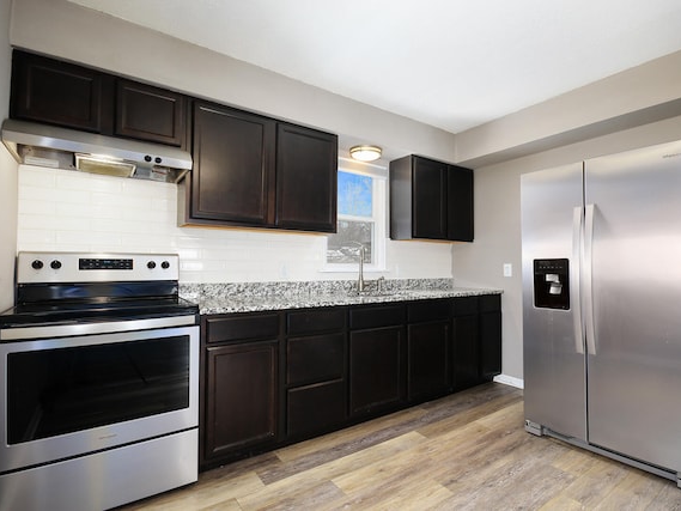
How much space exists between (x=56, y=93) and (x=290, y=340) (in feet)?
6.24

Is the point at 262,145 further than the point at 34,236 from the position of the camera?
Yes

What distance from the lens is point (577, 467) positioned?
2.19m

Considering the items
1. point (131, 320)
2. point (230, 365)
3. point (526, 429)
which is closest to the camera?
point (131, 320)

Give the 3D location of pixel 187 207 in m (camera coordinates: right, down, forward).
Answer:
(-0.98, -0.31, 2.42)

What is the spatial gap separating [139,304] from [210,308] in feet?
1.17

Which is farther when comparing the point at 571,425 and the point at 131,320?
the point at 571,425

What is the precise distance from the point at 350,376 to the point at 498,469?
1.09 m

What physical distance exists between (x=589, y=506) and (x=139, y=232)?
303 cm

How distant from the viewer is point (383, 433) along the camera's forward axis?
2642 millimetres

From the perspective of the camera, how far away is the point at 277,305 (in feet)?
7.85

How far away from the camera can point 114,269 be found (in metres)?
2.31

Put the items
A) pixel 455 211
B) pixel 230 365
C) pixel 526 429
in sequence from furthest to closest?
pixel 455 211 → pixel 526 429 → pixel 230 365

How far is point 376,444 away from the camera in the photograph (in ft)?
8.15

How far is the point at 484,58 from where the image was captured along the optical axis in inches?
97.7

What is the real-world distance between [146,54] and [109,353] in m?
1.74

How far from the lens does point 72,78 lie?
208 cm

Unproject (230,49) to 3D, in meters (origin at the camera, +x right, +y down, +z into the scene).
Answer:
(-0.73, -1.36, 2.47)

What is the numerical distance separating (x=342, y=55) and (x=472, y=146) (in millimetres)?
1825

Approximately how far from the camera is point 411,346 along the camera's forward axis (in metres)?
3.07

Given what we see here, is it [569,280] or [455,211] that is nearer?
[569,280]

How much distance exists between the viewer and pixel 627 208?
2156mm

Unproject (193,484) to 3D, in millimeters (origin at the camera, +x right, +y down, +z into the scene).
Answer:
(-807, 1256, 2062)
